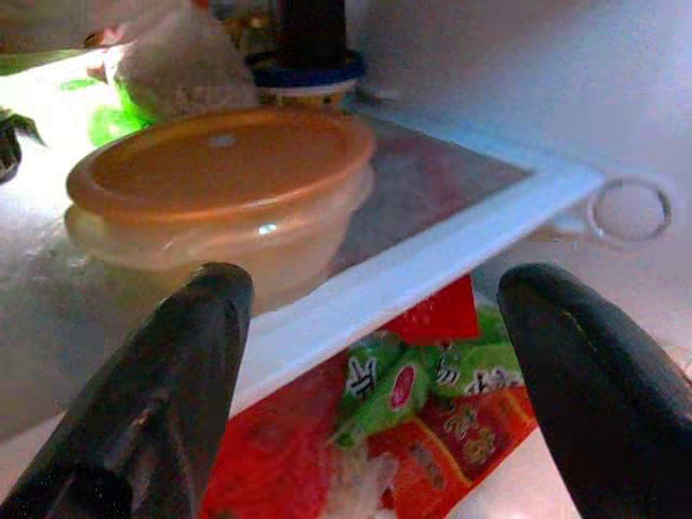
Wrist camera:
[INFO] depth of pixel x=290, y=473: 251 millimeters
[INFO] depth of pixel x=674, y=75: 241 millimeters
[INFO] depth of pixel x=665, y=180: 262 millimeters
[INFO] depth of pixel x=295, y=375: 166 millimeters
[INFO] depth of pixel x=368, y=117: 392 millimeters
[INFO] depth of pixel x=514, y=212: 255 millimeters
